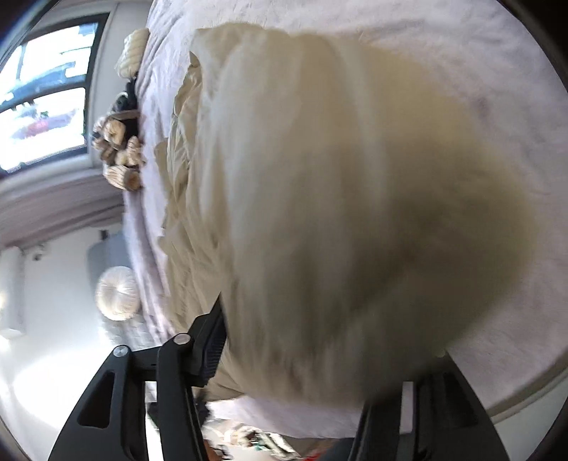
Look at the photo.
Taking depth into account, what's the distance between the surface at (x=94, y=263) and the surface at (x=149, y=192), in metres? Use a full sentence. The surface at (x=94, y=263) and the surface at (x=149, y=192) are 1.15m apart.
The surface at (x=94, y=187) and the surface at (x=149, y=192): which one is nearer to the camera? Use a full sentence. Checking the surface at (x=94, y=187) against the surface at (x=149, y=192), the one with less depth is the surface at (x=149, y=192).
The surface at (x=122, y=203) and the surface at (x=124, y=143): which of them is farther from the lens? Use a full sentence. Of the surface at (x=122, y=203) and the surface at (x=124, y=143), the one farther from the camera is the surface at (x=122, y=203).
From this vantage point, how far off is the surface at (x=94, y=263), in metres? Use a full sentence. The camera sees the surface at (x=94, y=263) at a depth of 1.28m.
